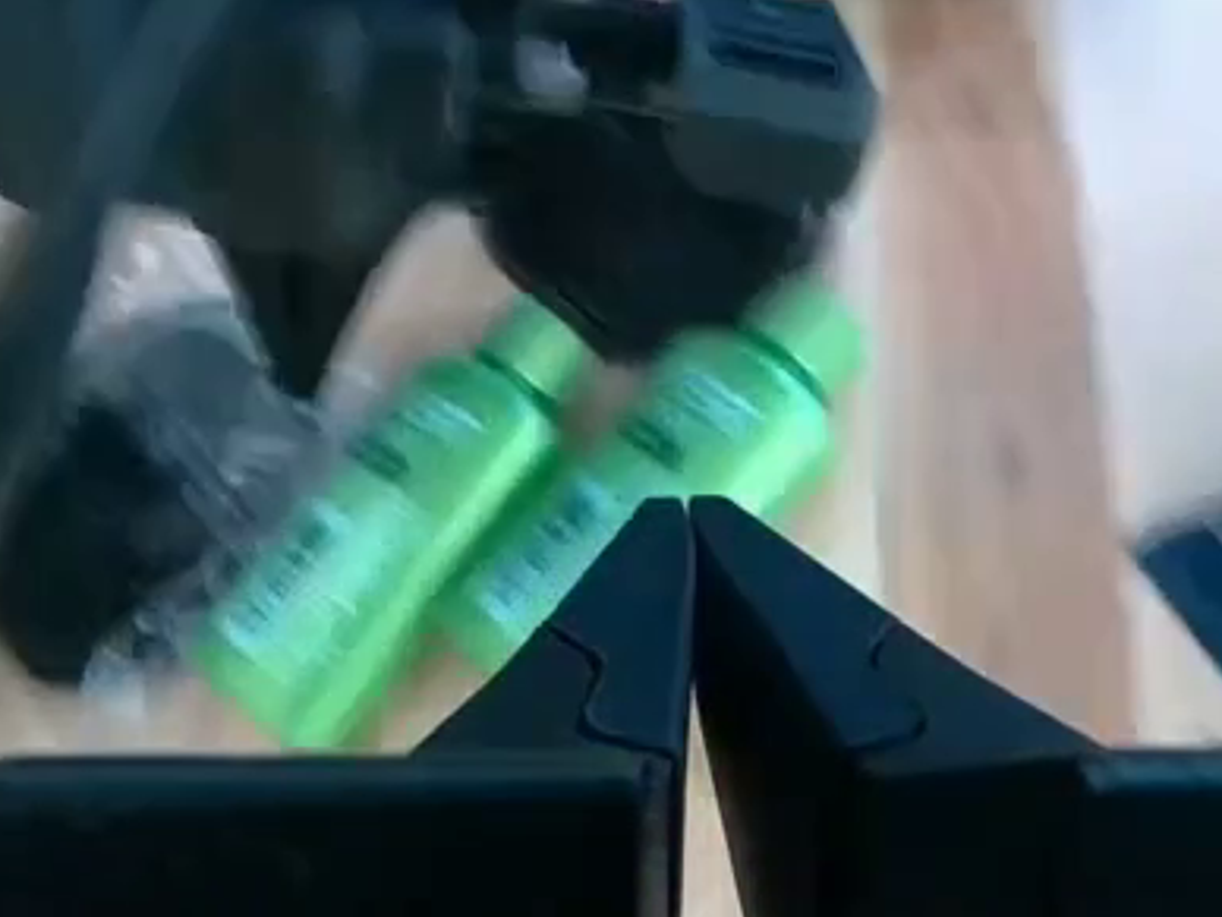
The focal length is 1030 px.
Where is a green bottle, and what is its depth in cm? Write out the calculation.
Position in the image: (300, 650)
Edges: (249, 714), (564, 325)
Apparent span = √((564 − 249)² + (714 − 325)²) = 501 px
True span ≈ 9.7 cm
Depth = focal length × true span ÷ apparent span = 1030 × 9.7 ÷ 501 = 19.9 cm
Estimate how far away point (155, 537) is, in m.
0.221
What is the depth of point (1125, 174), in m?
0.229
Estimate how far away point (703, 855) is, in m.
0.179
